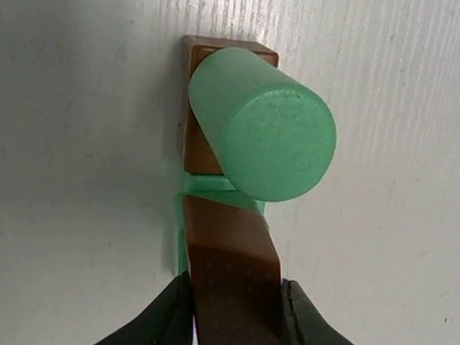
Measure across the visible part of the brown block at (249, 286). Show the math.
Actual size ≈ 2.4 cm
Edge pixels: (193, 294), (280, 283)
Apparent size = √((280 − 193)² + (294 − 283)²) = 88 px
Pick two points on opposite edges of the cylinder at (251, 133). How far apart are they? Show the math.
Actual size ≈ 2.7 cm
Edge pixels: (225, 175), (288, 77)
Apparent size = √((288 − 225)² + (175 − 77)²) = 117 px
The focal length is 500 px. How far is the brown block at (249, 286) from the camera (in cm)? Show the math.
Depth = focal length × actual size / apparent size = 500 × 2.4 / 88 = 13.6 cm
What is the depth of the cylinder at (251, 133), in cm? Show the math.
Depth = focal length × actual size / apparent size = 500 × 2.7 / 117 = 11.5 cm
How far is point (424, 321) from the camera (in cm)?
28.5
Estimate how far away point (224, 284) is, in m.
0.13
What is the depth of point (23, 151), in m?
0.19
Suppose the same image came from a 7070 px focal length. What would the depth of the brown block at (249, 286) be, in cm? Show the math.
Depth = focal length × actual size / apparent size = 7070 × 2.4 / 88 = 192.8 cm
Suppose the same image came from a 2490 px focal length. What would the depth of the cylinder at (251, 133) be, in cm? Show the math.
Depth = focal length × actual size / apparent size = 2490 × 2.7 / 117 = 57.5 cm
